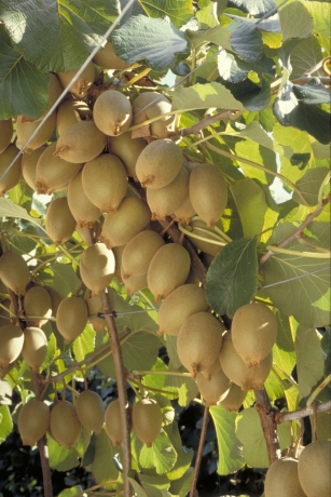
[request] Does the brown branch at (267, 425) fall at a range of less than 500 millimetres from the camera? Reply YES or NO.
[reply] NO
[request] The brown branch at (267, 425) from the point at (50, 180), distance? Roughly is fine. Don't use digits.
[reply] three hundred sixty-seven millimetres
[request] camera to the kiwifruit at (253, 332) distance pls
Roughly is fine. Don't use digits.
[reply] one thousand thirty-six millimetres
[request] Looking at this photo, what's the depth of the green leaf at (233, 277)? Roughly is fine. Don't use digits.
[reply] one thousand ninety millimetres
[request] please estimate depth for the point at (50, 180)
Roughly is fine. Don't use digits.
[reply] one thousand one hundred seventy-eight millimetres
